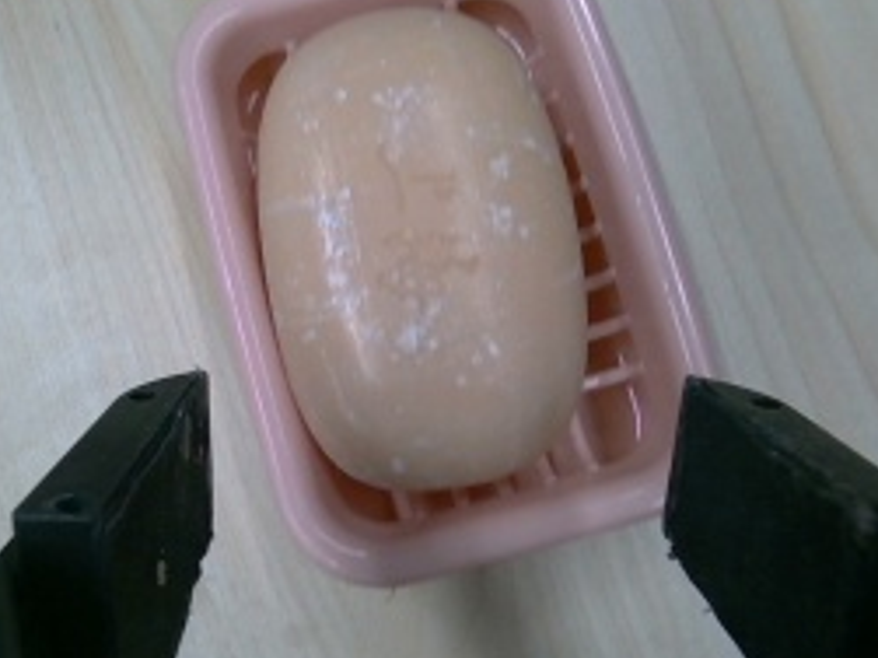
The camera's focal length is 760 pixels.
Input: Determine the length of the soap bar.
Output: 9.0 cm
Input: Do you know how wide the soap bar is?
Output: 5.6 cm
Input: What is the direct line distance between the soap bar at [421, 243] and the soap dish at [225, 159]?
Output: 4.4 cm
